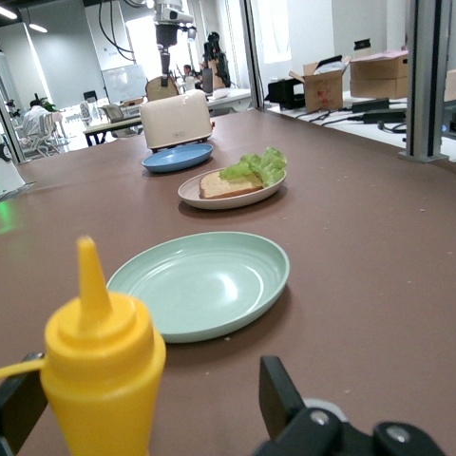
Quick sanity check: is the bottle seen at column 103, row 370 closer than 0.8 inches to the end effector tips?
no
